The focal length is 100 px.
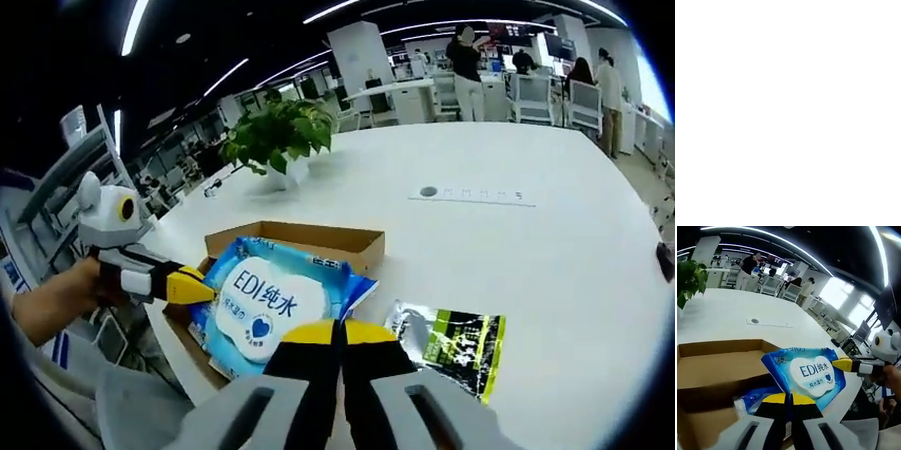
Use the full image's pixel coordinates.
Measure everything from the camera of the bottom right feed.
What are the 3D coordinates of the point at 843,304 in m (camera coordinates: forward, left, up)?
(4.016, -2.609, 1.666)

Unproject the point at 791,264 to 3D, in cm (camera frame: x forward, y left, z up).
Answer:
(481.3, -14.2, 460.2)

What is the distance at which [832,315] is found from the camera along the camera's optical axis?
13.943 ft

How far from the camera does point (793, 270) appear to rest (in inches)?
116.62

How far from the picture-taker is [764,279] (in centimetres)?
220.7

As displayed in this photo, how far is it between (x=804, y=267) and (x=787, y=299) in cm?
371.2

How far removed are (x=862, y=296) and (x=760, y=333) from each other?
16.138 ft

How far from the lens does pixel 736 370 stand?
0.180 metres

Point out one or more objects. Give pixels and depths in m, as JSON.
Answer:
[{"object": "open box", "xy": [710, 365], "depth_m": 0.173}]

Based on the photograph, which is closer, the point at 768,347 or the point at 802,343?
the point at 768,347

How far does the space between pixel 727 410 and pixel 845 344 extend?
1.147m

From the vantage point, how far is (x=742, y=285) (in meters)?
2.127

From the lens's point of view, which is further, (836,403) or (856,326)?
(856,326)

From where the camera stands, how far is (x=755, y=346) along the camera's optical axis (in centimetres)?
32.4

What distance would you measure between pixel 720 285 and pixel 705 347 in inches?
129.87

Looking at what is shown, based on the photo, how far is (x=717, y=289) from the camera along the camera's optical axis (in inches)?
24.42

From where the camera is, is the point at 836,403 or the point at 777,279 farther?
the point at 777,279

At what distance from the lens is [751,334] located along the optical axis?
40.6 cm
